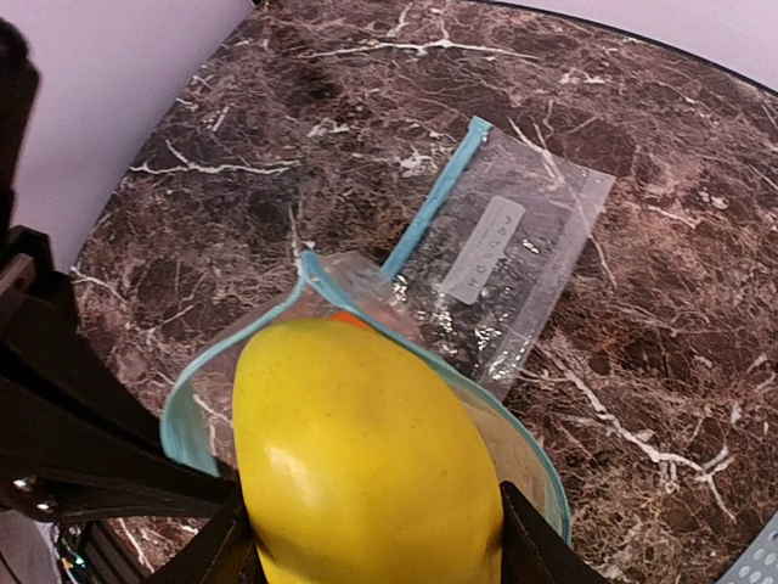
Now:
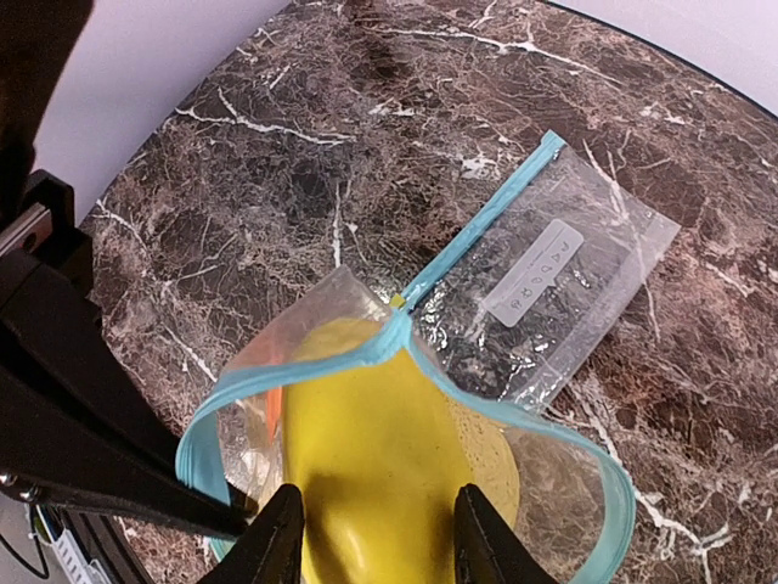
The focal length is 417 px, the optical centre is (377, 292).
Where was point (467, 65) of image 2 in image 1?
[390, 72]
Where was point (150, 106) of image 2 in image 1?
[105, 169]
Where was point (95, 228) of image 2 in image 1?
[74, 292]
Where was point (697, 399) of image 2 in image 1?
[666, 334]
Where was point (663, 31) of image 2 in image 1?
[570, 0]
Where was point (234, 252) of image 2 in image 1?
[206, 289]
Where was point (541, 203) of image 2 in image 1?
[479, 185]
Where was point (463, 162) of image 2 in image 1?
[401, 163]
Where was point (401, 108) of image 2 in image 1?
[336, 126]
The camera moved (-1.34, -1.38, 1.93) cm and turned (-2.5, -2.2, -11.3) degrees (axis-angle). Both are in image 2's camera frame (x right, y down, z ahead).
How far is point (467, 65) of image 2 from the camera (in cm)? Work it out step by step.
Same point in image 1: (390, 72)
Lens distortion: too large to triangulate
Depth by eye: about 35.8 cm
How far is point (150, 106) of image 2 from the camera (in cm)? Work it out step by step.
Same point in image 1: (105, 169)
Lens distortion: too large to triangulate
Depth by eye: about 47.6 cm
